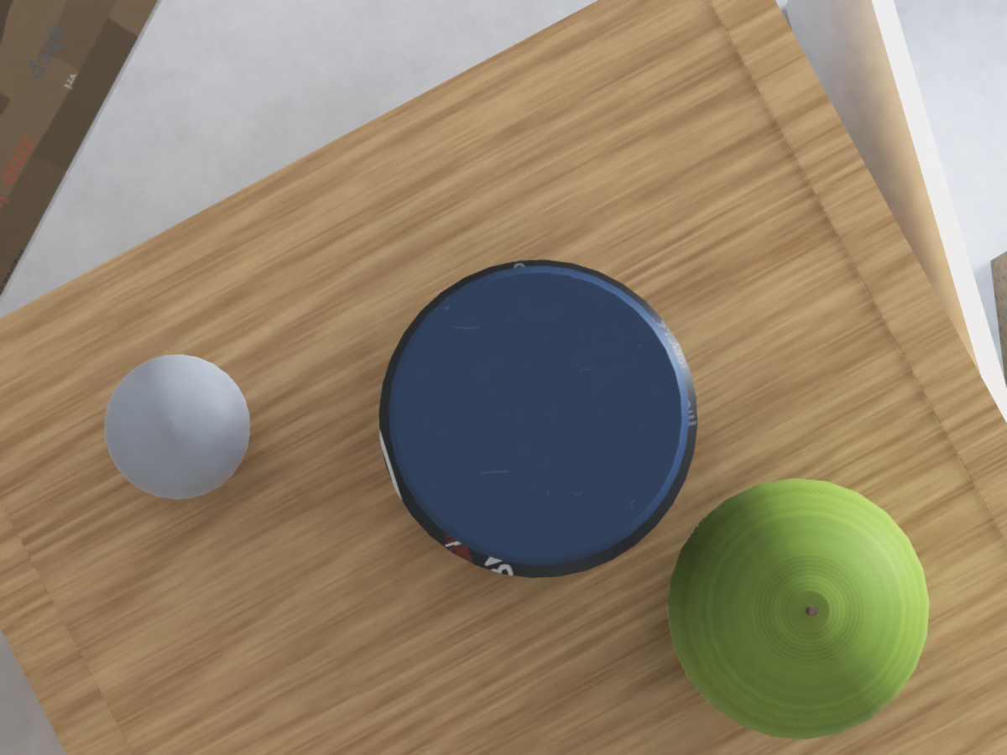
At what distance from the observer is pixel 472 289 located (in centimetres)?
78.0

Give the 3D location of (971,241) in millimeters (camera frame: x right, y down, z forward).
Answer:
(206, -60, 1303)

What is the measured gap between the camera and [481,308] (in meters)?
0.780

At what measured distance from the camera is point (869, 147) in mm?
1189

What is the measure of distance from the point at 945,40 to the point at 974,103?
0.031 meters

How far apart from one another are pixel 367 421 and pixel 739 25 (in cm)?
16.6

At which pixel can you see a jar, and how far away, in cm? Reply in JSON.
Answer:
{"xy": [538, 419], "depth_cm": 77.8}

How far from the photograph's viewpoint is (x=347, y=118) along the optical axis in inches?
51.58

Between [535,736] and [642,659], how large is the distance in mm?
40

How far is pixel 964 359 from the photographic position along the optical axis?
89.4 cm

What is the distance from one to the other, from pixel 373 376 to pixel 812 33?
1.394 feet

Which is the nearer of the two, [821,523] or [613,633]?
[821,523]

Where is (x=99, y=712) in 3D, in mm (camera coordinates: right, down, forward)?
(-121, 101, 888)

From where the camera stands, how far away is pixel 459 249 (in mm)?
897

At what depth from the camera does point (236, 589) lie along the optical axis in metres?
0.890

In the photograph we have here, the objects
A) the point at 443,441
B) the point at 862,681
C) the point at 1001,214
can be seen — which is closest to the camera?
the point at 443,441

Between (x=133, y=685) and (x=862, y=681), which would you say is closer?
(x=862, y=681)

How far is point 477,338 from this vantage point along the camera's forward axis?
2.556 feet
